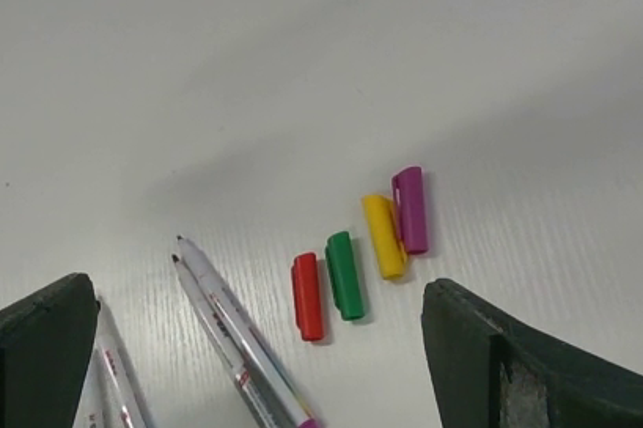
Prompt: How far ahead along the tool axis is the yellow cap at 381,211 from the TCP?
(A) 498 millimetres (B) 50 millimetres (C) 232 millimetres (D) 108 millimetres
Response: D

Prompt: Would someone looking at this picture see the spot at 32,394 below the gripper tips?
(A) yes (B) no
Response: A

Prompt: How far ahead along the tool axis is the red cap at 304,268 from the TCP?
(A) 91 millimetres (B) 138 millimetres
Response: A

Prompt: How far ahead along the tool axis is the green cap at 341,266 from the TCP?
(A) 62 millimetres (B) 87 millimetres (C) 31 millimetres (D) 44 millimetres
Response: B

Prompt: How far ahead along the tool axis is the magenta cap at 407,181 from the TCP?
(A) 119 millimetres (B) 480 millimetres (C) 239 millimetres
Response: A

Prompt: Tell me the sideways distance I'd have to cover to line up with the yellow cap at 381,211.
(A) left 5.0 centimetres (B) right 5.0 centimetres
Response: B

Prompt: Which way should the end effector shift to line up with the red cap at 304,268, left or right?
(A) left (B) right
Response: B

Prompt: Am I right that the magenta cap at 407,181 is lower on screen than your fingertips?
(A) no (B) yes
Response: A

